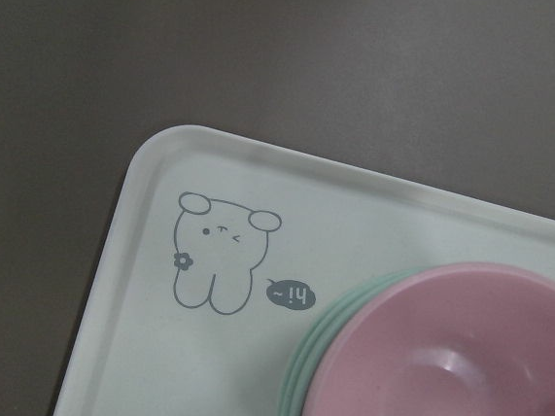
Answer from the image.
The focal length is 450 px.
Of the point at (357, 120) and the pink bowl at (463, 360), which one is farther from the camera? point at (357, 120)
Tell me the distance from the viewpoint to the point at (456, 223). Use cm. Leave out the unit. 27.9
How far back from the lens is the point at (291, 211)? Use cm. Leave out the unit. 26.3
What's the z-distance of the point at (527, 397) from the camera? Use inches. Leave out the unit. 8.3
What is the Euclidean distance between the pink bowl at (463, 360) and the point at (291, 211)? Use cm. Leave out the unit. 11.7
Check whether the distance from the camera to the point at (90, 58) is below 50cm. Yes.
